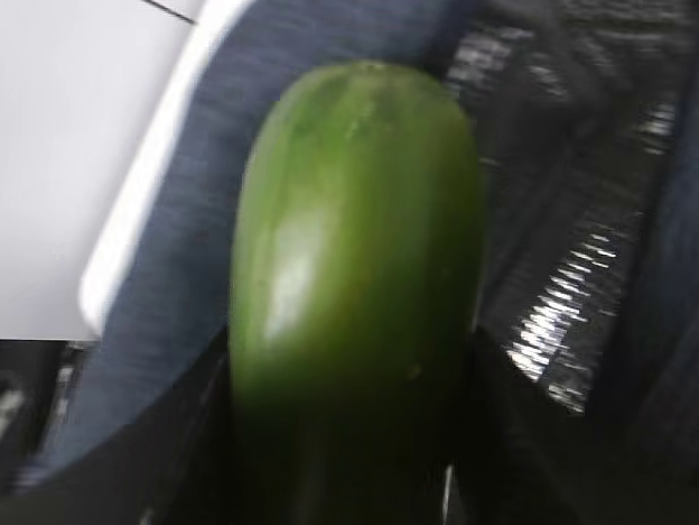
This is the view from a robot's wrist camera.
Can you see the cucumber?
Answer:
Yes.
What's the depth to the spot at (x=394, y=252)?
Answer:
80 millimeters.
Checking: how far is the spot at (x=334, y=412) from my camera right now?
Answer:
86 millimeters.
